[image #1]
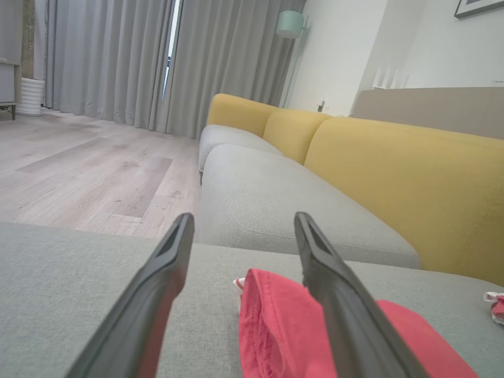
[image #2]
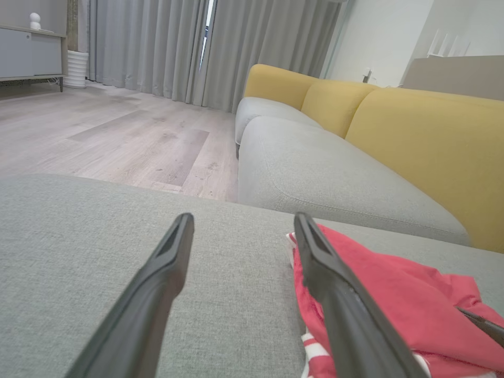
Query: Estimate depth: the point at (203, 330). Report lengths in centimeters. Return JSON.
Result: {"value_cm": 18}
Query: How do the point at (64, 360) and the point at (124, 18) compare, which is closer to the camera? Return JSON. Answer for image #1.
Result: {"value": "point at (64, 360)"}
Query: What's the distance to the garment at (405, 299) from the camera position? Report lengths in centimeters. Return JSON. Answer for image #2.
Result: {"value_cm": 20}
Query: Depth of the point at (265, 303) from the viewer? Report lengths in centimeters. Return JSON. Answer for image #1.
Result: {"value_cm": 21}
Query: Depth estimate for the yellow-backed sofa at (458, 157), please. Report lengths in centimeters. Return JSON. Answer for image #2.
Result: {"value_cm": 81}
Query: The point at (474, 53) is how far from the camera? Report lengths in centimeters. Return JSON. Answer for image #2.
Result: {"value_cm": 151}
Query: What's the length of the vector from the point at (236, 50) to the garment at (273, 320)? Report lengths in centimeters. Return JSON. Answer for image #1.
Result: {"value_cm": 364}
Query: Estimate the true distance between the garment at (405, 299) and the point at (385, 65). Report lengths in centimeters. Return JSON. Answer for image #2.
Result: {"value_cm": 216}
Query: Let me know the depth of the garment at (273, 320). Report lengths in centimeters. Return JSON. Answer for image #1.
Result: {"value_cm": 20}
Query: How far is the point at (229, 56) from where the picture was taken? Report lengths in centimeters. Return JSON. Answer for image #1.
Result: {"value_cm": 333}
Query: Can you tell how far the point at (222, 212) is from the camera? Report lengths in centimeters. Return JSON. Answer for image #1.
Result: {"value_cm": 68}
